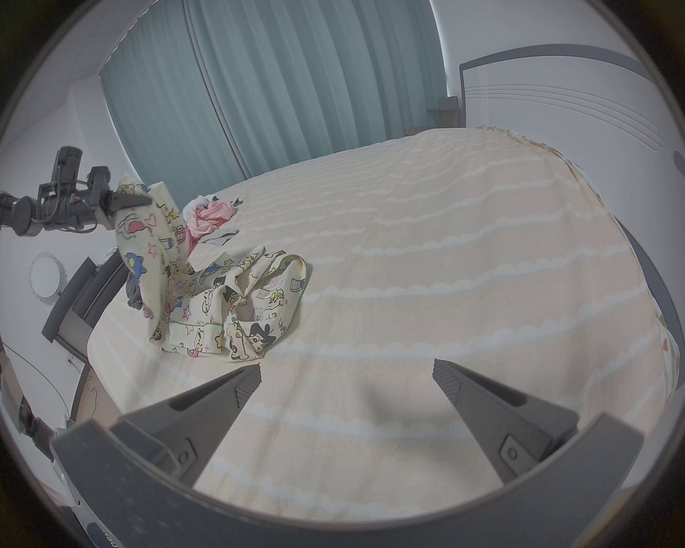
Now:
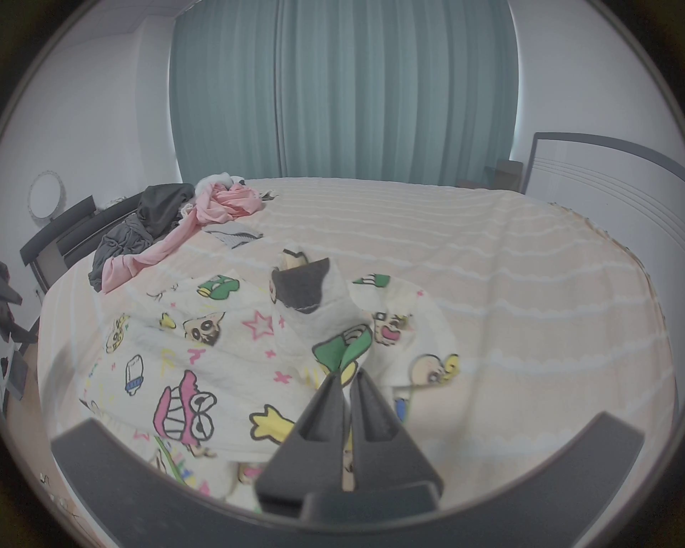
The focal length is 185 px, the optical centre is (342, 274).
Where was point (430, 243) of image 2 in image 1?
[345, 198]
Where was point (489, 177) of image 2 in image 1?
[434, 118]
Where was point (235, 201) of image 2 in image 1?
[214, 214]
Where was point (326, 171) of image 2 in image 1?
[283, 158]
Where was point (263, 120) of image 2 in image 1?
[214, 134]
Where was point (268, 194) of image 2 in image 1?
[237, 199]
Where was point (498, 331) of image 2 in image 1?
[368, 237]
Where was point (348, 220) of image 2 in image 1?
[293, 201]
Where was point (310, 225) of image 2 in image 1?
[268, 213]
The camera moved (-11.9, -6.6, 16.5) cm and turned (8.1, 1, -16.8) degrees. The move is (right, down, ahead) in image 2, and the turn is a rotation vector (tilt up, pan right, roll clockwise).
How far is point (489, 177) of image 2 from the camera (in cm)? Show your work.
In image 1: (434, 118)
Lens distortion: too large to triangulate
Depth by eye ≈ 105.2 cm
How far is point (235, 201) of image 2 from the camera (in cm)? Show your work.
In image 1: (214, 214)
Lens distortion: too large to triangulate
Depth by eye ≈ 45.9 cm
